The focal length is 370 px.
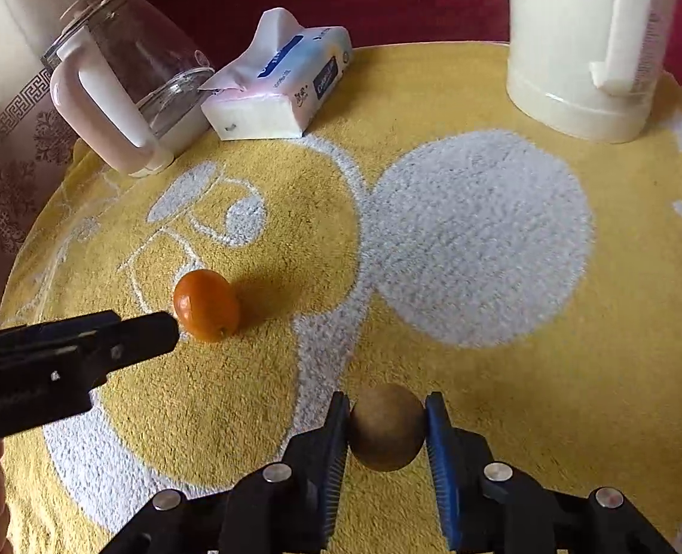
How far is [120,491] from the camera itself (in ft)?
0.563

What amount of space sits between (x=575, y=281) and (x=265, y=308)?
0.169 meters

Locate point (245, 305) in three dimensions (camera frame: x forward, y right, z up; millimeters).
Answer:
(210, -56, -16)

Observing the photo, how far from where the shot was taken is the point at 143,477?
0.173 m

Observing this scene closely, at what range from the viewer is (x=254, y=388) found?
0.599 feet

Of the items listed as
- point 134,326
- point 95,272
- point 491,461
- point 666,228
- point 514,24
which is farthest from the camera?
point 95,272

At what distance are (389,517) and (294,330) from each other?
0.105 metres

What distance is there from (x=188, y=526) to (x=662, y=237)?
0.256 m

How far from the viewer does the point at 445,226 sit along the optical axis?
0.650 ft

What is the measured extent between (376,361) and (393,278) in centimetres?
4.5

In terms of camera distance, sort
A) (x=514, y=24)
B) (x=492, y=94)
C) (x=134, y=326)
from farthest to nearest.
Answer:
1. (x=492, y=94)
2. (x=514, y=24)
3. (x=134, y=326)

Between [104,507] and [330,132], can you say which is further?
[330,132]

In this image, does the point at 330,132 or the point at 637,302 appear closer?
the point at 637,302

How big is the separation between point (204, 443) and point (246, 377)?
44 mm

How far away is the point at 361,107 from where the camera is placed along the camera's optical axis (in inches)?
11.28

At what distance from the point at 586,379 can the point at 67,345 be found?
0.215 metres

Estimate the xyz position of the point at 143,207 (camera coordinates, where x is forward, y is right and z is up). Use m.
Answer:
(0.303, -0.184, 0.068)

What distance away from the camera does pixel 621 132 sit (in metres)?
0.195

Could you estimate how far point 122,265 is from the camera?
0.267 m

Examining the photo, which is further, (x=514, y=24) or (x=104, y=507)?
(x=514, y=24)

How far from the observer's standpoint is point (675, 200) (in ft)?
0.540

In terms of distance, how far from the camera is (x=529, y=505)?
0.059 metres

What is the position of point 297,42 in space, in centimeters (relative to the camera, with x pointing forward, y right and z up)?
(28.6, -4.5, 21.5)
